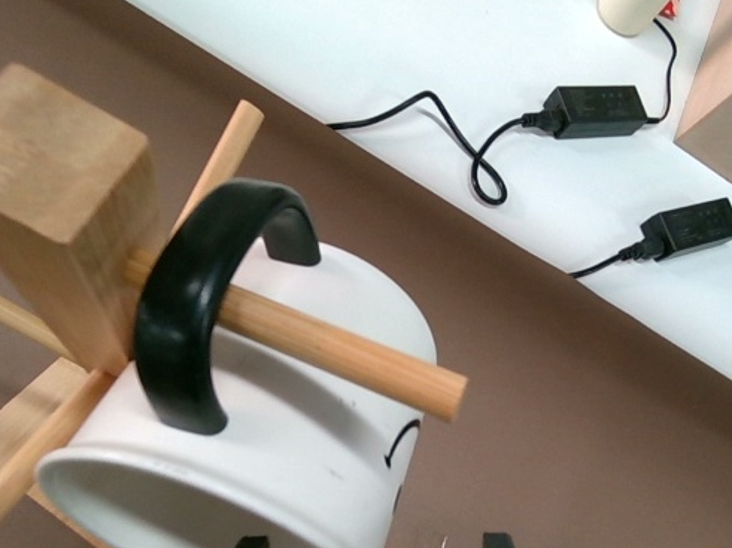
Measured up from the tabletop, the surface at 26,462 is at 23.7 cm.
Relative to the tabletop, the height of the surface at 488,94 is 0.0 cm.
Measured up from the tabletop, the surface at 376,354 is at 32.7 cm.
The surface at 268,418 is 29.5 cm above the tabletop.
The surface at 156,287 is 31.8 cm above the tabletop.
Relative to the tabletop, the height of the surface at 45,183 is 33.3 cm.
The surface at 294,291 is 28.4 cm above the tabletop.
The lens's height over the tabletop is 43.1 cm.
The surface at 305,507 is 29.7 cm above the tabletop.
